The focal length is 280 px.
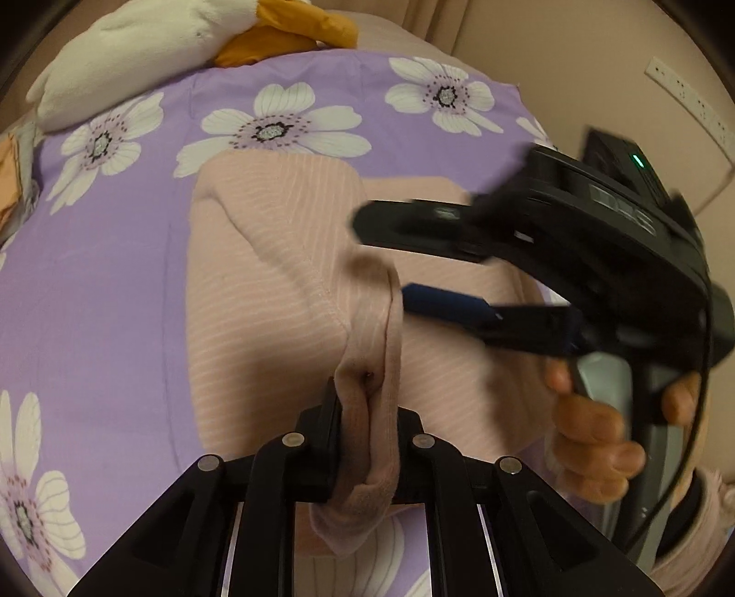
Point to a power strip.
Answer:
(685, 99)

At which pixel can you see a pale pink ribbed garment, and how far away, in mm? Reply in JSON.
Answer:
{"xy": [276, 285], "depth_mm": 131}

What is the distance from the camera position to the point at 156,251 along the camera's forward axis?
18.5cm

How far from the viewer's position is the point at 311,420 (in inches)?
3.38

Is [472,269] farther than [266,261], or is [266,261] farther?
[472,269]

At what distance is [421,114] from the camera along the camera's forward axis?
36.3 centimetres

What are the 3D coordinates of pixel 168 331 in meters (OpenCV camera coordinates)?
(-0.135, 0.012, 0.159)

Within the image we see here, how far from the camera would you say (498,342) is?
14.6cm

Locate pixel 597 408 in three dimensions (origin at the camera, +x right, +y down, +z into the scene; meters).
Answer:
(0.098, 0.040, 0.086)

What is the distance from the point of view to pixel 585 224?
5.3 cm

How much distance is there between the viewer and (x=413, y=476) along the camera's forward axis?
6.4 cm

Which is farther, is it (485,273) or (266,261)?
(485,273)

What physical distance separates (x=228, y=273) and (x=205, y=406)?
67 millimetres

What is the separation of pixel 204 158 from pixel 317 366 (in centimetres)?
28.7

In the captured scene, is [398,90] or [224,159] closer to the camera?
[224,159]

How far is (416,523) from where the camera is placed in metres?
0.132

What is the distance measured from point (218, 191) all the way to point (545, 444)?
27.6 cm

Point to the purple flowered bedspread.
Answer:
[92, 276]

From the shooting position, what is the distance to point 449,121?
371 mm
